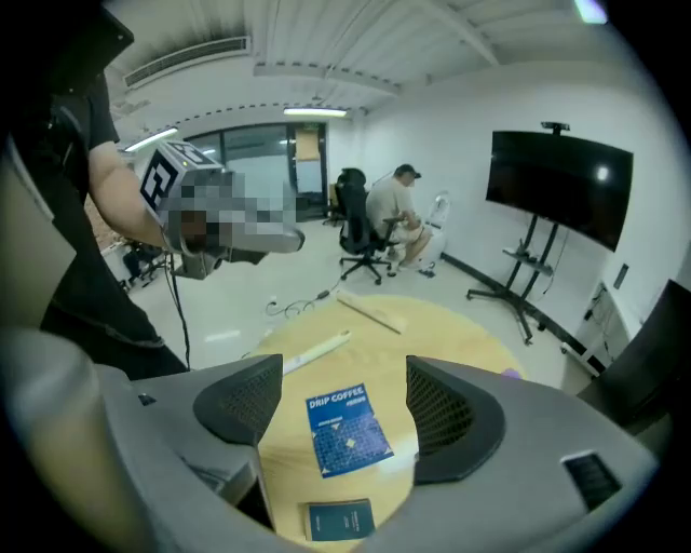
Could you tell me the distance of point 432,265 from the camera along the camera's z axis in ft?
9.347

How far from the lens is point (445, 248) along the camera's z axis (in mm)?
2951

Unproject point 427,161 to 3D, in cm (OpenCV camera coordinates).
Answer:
(186.9, -244.5, 274.1)

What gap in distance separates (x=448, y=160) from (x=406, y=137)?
1.319 m

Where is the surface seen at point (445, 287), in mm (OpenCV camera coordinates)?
(1679, 163, 2270)

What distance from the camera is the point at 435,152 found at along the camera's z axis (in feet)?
8.202

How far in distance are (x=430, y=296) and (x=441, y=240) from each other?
1.325 m

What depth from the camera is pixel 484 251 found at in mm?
2237

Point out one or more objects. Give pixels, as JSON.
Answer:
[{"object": "blue drip-coffee sachet", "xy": [348, 432]}, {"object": "yellow table", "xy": [409, 336]}, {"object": "dark box", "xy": [338, 522]}]

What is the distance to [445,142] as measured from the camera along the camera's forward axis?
2226 mm

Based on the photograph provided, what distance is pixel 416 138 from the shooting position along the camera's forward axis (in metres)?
2.744

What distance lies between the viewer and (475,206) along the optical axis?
7.163 feet

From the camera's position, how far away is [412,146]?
289.0 centimetres

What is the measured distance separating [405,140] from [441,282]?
132.27 inches

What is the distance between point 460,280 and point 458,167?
205.1 centimetres
